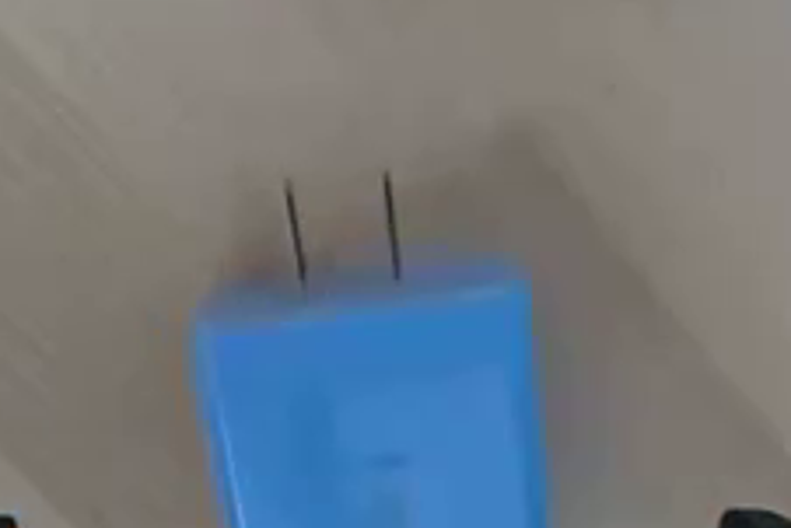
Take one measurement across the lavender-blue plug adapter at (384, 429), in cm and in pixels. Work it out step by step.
Real size: about 4.4 cm
Edge pixels: (209, 445), (544, 415)
Apparent size = sqrt((544 - 209)^2 + (445 - 415)^2) = 336 px
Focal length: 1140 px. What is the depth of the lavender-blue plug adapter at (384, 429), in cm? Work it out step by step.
Distance from the camera = focal length * real size / apparent size = 1140 * 4.4 / 336 = 14.9 cm
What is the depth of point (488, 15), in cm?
16.3
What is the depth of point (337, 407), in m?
0.15
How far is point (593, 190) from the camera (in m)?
0.17
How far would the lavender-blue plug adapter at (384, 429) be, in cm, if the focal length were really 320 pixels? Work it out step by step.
Distance from the camera = focal length * real size / apparent size = 320 * 4.4 / 336 = 4.2 cm
